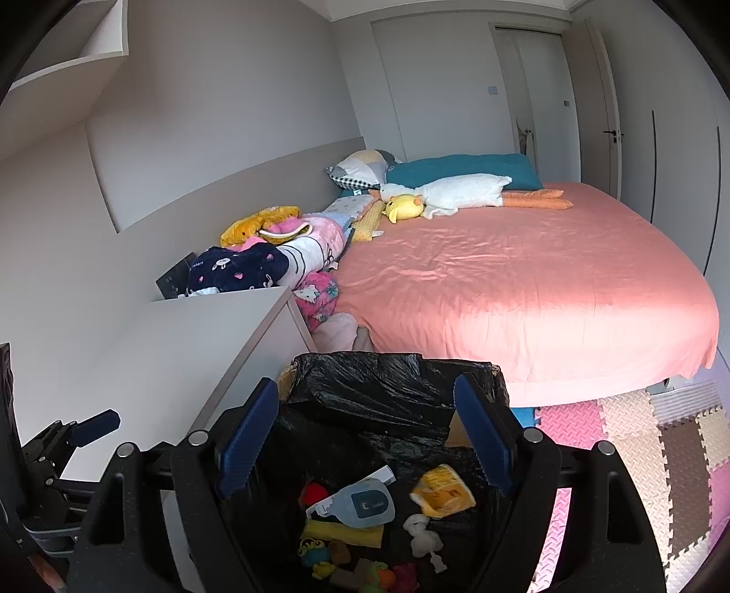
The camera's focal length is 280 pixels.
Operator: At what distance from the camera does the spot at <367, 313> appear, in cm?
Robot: Estimated at 83.8 centimeters.
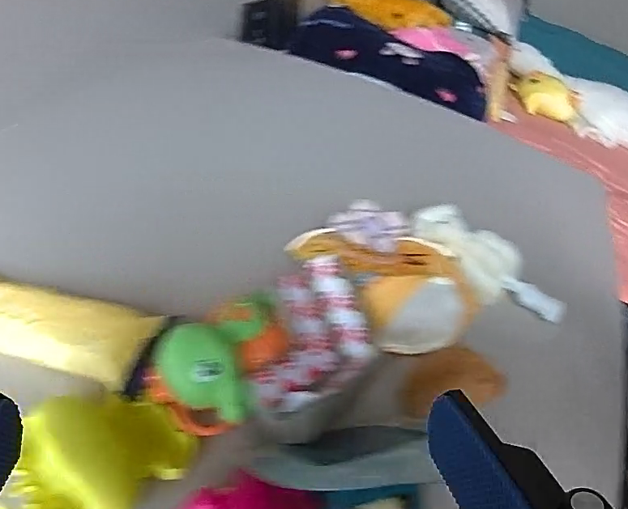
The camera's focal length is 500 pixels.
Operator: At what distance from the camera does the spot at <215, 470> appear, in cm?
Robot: Estimated at 18.7 centimeters.
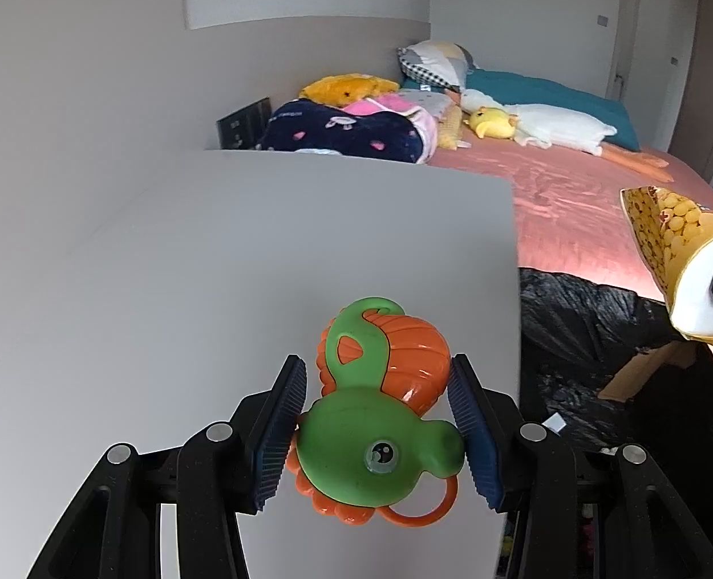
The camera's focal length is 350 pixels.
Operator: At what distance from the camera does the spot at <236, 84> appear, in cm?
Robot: Estimated at 55.7 centimeters.
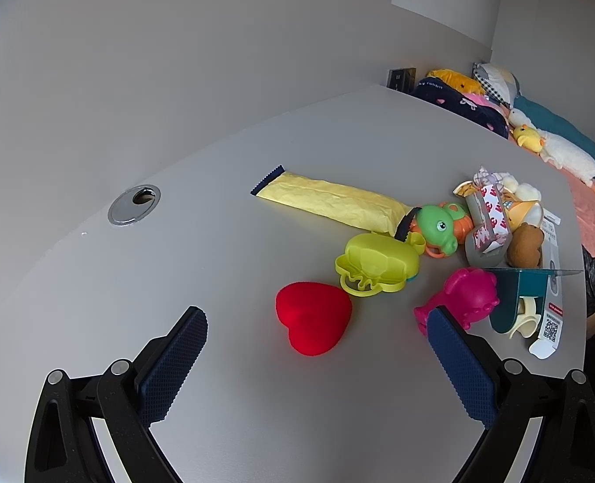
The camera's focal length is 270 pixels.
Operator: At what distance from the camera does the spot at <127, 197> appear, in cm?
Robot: Estimated at 25.8 centimeters.
